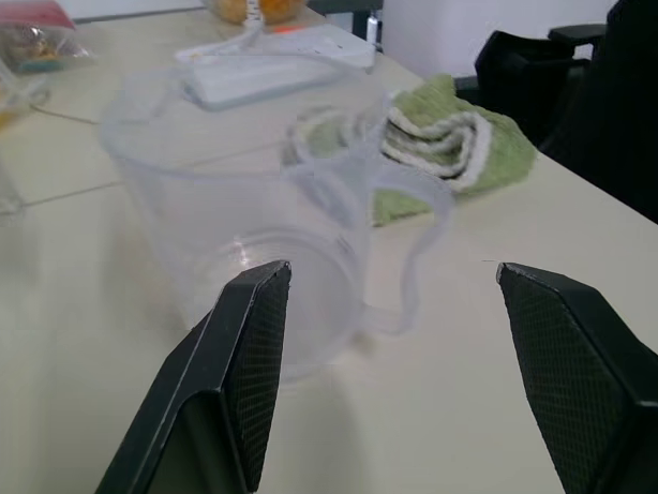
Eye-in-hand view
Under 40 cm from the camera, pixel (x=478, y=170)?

yes

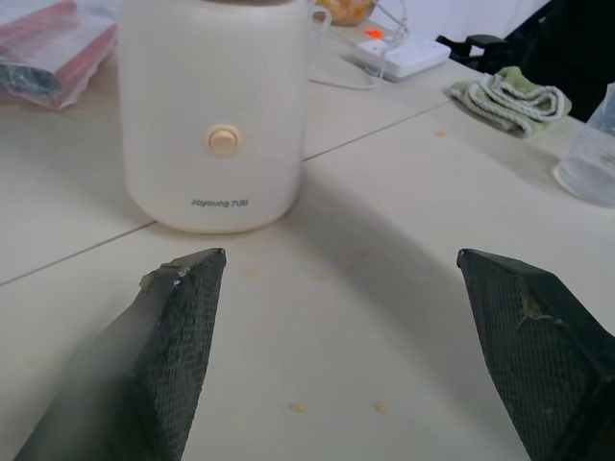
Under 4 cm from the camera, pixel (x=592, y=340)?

no

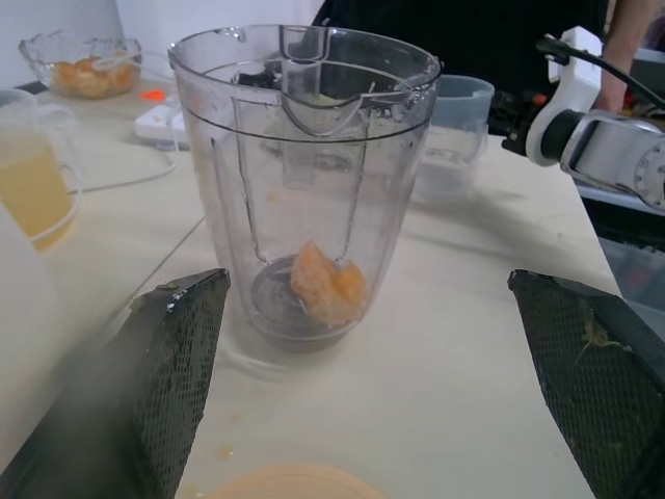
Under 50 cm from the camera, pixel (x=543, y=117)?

yes

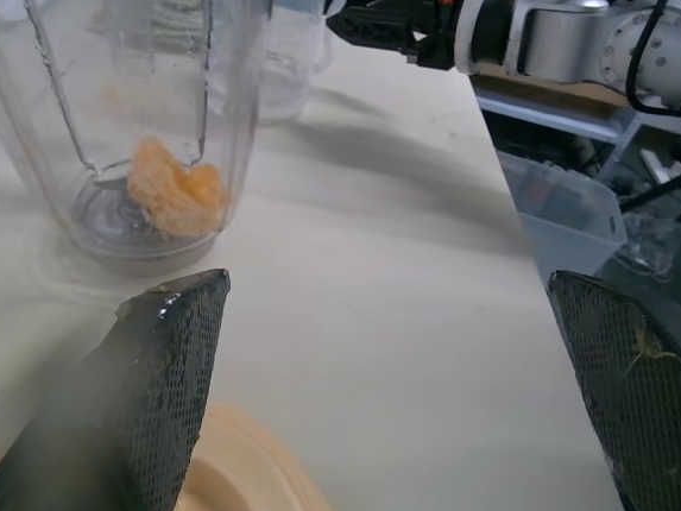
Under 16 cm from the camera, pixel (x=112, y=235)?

no

